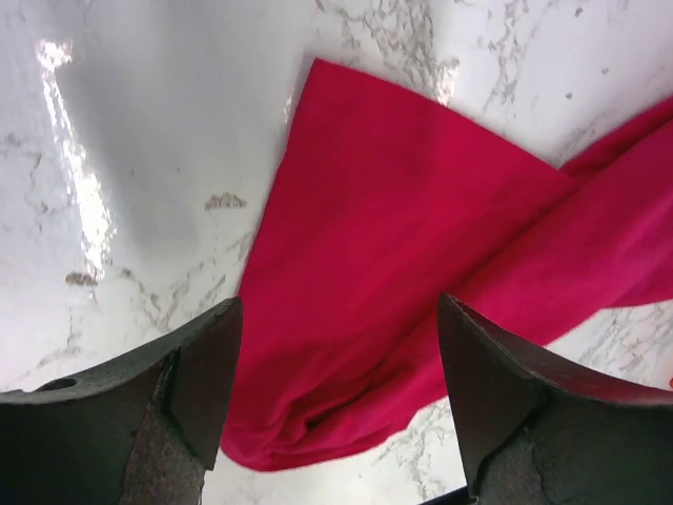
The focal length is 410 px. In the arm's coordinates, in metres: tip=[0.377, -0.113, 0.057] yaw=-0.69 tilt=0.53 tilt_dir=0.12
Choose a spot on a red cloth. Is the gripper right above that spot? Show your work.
Red cloth: at (401, 204)
Spot straight below the gripper: (301, 252)
Gap right in the image ≈ 0.049 m
Gap up in the image ≈ 0.016 m
Image right, in the arm's axes = (cos(yaw), sin(yaw)) = (cos(-0.69), sin(-0.69)) = (0.771, -0.637)
Image up, in the arm's axes = (-sin(yaw), cos(yaw)) = (0.637, 0.771)
Move = gap right · image right + gap up · image up = 0.049 · (0.771, -0.637) + 0.016 · (0.637, 0.771) = (0.048, -0.019) m
Goal = tip + move = (0.377, -0.113) + (0.048, -0.019) = (0.425, -0.132) m
Distance to move = √(0.048² + (-0.019)²) = 0.052 m
Lined up (within 0.02 m)? 0.052 ≥ 0.02, so no
